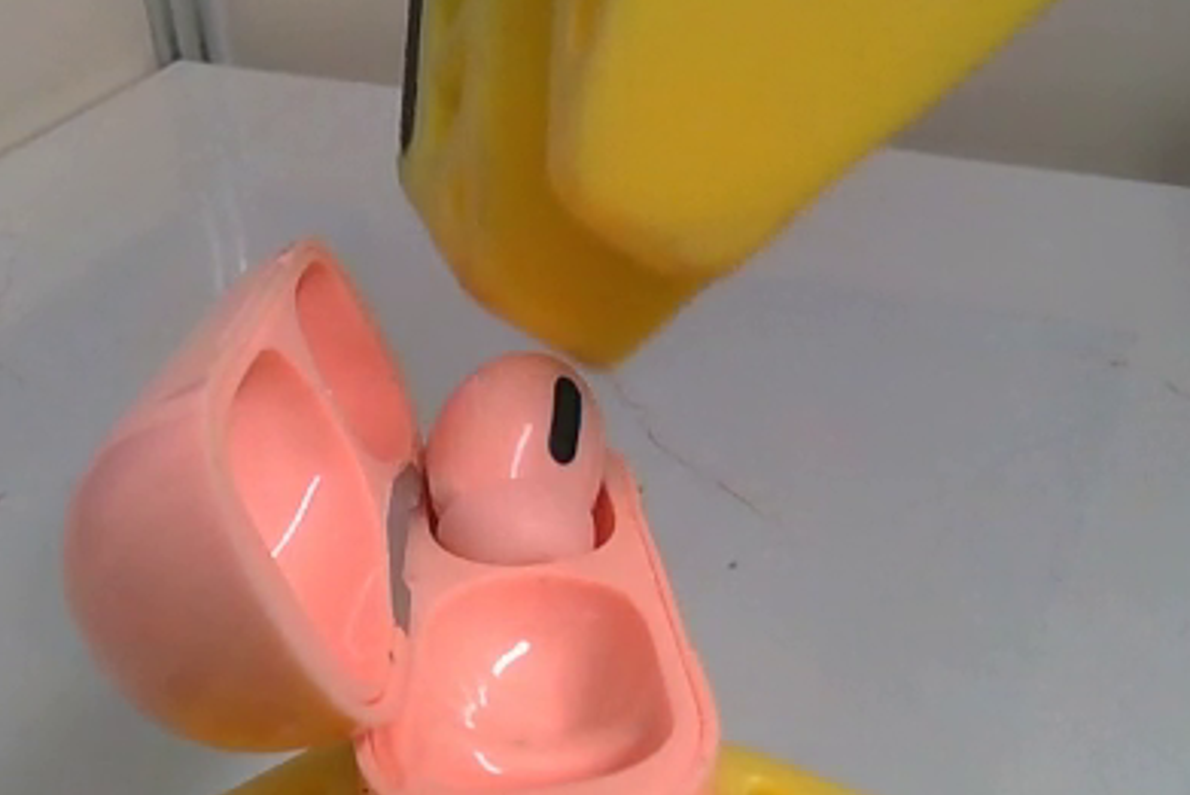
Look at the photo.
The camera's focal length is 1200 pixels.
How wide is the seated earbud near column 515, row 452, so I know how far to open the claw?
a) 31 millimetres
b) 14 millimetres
b
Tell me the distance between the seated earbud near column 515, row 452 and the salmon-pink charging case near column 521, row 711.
22 millimetres
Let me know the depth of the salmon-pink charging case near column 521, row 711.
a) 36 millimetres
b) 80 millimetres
b
